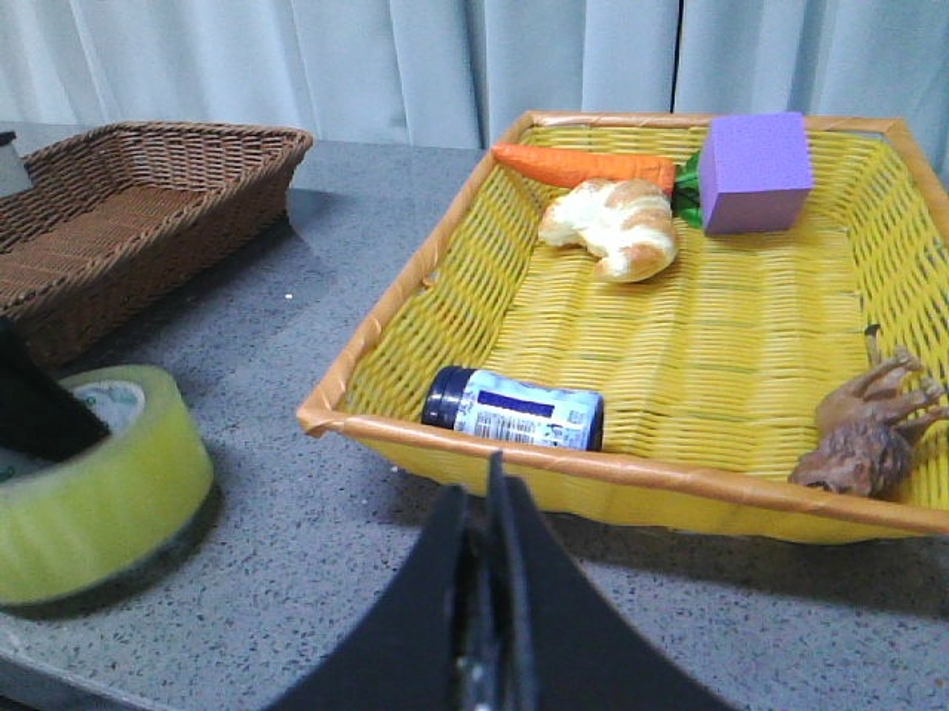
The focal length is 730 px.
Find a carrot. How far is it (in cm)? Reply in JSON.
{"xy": [555, 166], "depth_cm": 52.9}
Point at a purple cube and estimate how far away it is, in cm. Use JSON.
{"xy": [756, 178], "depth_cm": 48.2}
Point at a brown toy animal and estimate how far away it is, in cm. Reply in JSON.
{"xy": [862, 458], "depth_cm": 29.5}
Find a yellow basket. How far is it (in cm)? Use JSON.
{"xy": [713, 356], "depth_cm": 42.2}
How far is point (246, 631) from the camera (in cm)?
29.9
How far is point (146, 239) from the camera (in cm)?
47.0
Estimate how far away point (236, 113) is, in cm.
87.9
